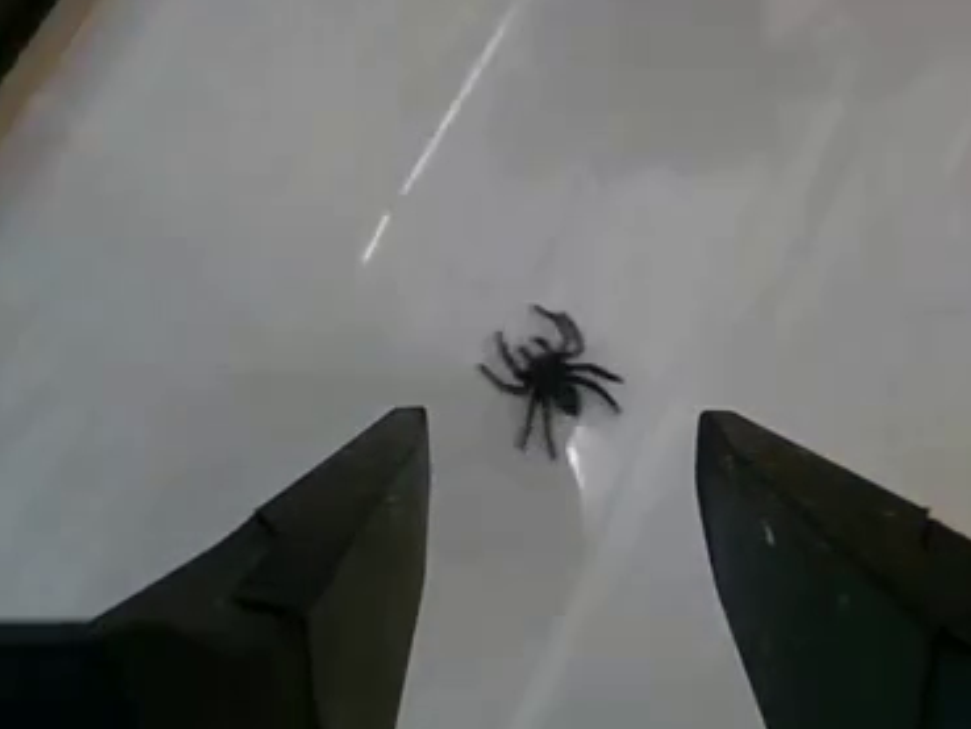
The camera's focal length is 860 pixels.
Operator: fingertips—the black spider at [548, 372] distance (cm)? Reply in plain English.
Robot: Distance from the claw tips to the black spider at [548, 372] is estimated at 9.2 centimetres.
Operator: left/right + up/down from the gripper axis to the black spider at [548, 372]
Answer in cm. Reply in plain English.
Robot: To line the gripper up with the black spider at [548, 372] in its own frame, it should move 0.4 centimetres right and 3.0 centimetres down.
